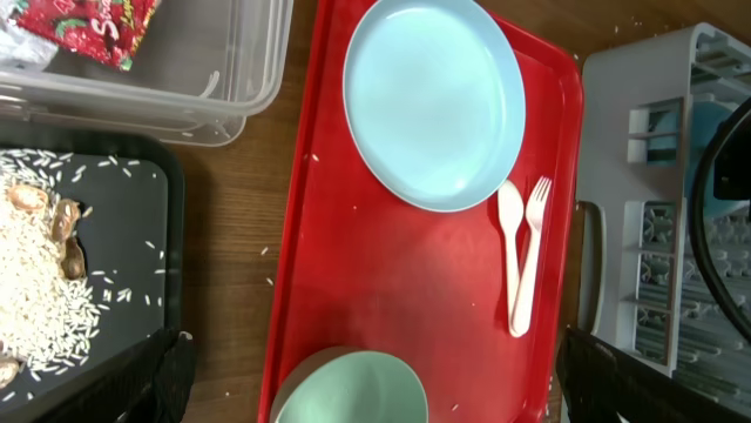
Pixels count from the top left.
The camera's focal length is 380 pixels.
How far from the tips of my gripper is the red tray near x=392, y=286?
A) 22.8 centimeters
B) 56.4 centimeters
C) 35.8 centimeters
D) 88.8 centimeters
A)
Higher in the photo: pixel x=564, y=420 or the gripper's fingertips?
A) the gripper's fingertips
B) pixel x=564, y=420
A)
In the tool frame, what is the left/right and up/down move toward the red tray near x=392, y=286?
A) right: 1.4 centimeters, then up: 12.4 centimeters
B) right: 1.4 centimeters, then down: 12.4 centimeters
B)
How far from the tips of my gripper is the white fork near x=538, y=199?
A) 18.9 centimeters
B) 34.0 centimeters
B)
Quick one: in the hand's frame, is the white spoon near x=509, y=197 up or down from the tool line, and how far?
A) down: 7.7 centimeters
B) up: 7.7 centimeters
A)
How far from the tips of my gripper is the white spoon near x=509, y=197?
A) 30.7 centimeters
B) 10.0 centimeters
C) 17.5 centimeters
A)
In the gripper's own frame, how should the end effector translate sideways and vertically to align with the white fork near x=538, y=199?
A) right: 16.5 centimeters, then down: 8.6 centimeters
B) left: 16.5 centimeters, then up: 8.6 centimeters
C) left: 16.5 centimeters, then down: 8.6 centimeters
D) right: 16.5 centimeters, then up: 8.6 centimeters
A)
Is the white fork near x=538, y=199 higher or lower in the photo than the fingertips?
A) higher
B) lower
A)
